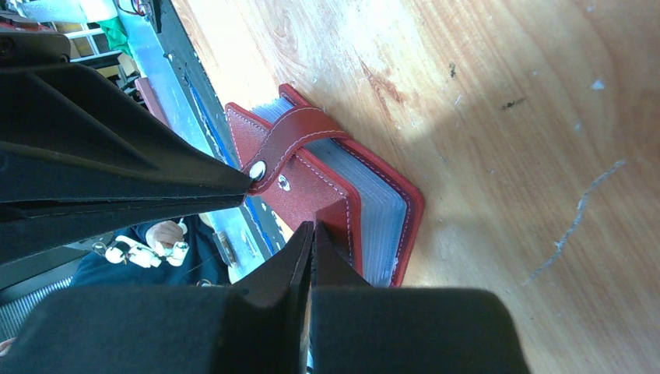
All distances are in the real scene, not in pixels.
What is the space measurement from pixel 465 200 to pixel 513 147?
25mm

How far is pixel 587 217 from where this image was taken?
75mm

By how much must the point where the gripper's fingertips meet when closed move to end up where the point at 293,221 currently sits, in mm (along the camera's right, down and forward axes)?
(-11, -1, 19)

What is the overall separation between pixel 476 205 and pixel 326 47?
3.28 inches

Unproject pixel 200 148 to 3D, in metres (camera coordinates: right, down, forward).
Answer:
(-0.183, -0.053, 0.482)

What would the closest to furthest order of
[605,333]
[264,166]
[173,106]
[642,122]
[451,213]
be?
[642,122]
[605,333]
[451,213]
[264,166]
[173,106]

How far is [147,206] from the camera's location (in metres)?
0.113

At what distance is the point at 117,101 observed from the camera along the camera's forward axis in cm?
12.9

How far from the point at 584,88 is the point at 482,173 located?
0.034 m

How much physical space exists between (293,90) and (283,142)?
45 mm

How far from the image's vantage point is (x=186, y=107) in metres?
0.448

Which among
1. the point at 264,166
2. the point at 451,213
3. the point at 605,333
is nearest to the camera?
the point at 605,333

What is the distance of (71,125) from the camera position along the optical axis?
0.362 feet

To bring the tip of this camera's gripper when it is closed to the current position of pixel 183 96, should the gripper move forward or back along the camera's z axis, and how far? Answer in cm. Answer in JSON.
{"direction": "forward", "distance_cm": 29.1}

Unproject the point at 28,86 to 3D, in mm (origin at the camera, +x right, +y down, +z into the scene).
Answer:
(-95, -31, 105)

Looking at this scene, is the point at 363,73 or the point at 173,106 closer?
the point at 363,73

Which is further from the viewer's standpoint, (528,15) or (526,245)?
(526,245)

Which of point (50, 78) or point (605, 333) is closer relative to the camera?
point (605, 333)

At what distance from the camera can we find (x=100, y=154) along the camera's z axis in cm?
10.9

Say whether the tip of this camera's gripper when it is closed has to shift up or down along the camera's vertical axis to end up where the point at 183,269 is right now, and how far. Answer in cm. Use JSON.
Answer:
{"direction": "down", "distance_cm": 24.7}

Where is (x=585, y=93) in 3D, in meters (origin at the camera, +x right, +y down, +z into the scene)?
(0.052, -0.018, 0.066)

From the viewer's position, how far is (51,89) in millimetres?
108

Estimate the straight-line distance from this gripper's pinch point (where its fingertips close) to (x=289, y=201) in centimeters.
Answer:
2.0

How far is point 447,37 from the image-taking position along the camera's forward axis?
0.087 m

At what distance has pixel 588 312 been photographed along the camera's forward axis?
8.3cm

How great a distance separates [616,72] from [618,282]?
4.6cm

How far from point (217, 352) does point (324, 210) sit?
97 mm
